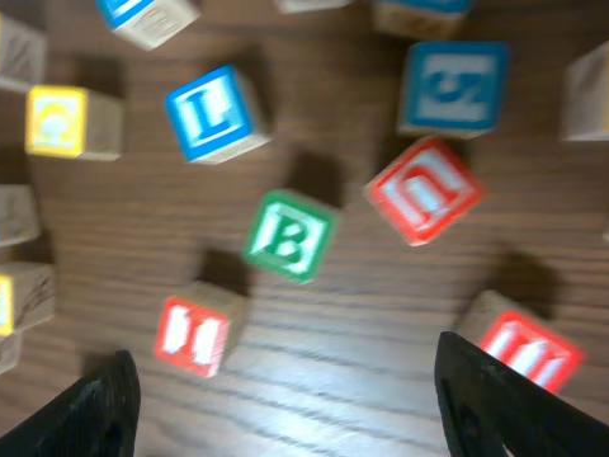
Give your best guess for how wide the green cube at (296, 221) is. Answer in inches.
The green cube at (296, 221) is roughly 1.2 in across.

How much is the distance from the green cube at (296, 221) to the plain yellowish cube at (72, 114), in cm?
The distance separating the green cube at (296, 221) and the plain yellowish cube at (72, 114) is roughly 11.2 cm.

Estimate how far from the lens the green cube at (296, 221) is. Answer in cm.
The green cube at (296, 221) has a depth from the camera of 16.4 cm.

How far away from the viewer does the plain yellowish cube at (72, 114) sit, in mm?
The plain yellowish cube at (72, 114) sits 184 mm from the camera.

